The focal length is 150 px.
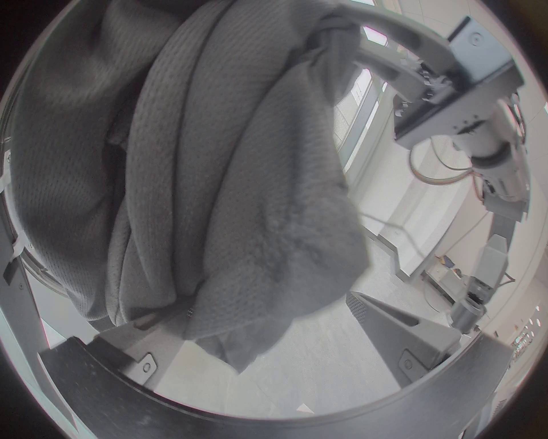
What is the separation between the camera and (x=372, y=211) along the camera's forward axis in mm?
1904

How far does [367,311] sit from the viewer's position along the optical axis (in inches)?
2.76

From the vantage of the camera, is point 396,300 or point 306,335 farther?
point 396,300

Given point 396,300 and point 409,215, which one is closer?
point 396,300

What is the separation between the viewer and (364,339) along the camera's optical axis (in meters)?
0.540

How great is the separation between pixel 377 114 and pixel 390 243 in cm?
184.3

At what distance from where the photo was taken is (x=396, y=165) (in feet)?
5.193

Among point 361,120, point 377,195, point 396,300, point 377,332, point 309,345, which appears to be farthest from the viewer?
point 377,195

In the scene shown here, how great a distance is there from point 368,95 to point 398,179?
114.5cm

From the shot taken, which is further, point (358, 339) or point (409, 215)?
point (409, 215)

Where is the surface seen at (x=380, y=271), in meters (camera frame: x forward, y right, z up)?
(1.212, 1.042, -0.520)

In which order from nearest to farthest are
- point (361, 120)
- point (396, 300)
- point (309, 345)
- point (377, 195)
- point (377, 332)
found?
point (377, 332), point (309, 345), point (396, 300), point (361, 120), point (377, 195)

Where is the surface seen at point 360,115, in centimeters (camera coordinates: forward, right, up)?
(138.4, 103.0, 122.6)

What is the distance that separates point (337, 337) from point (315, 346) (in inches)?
5.62

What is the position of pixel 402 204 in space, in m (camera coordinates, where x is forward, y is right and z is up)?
(1.682, 1.818, 0.206)

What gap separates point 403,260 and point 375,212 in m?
0.787

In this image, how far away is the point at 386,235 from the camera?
1.943 m

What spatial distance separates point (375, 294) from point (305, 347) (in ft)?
2.530

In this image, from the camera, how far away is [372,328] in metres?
0.062

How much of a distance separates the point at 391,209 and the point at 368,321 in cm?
231.4

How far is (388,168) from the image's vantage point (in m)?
1.656

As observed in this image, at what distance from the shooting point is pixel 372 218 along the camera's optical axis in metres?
1.923

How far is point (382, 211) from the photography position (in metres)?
1.815
